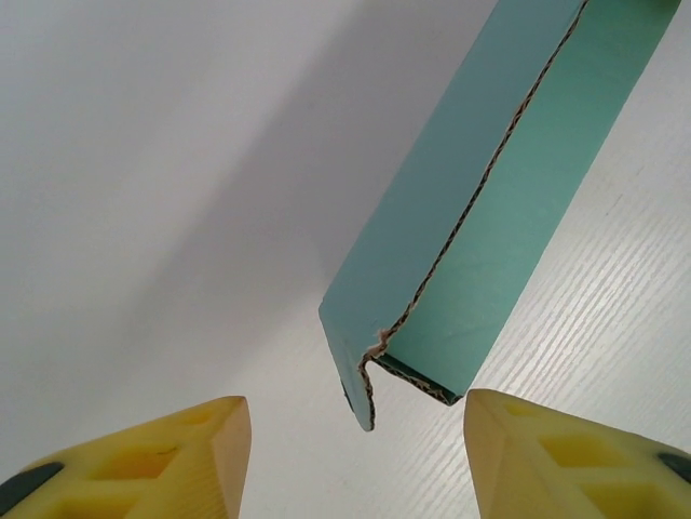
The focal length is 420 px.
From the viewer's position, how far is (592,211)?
0.765 ft

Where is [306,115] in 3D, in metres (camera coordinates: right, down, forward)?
(-0.020, -0.080, 0.235)

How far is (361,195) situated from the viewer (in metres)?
0.23

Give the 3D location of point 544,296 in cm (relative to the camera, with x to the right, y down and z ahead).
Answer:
(11.1, 2.0, 23.1)

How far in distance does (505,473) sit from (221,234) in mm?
192

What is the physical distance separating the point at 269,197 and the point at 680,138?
23.3 cm

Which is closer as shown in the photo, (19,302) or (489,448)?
(489,448)

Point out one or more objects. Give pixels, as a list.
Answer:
- box (486, 238)

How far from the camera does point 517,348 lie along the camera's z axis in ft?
0.75

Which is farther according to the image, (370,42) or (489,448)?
(370,42)

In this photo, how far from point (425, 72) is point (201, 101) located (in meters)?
0.13

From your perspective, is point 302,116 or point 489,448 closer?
point 489,448

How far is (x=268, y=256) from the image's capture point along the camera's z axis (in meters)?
0.23

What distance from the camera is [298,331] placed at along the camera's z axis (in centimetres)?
22.8

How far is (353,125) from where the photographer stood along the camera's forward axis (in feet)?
0.77

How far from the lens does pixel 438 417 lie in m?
0.23

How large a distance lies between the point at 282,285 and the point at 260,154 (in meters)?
0.07

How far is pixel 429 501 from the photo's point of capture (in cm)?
22.4
